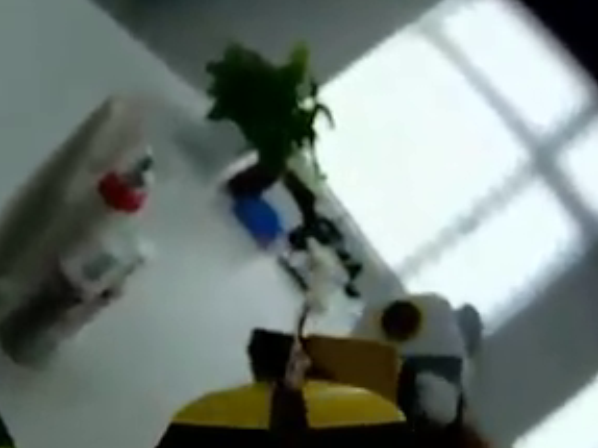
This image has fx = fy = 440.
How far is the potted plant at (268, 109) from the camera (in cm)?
115.5
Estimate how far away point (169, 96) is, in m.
1.237
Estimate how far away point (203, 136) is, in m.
1.076
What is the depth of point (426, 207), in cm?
229.0
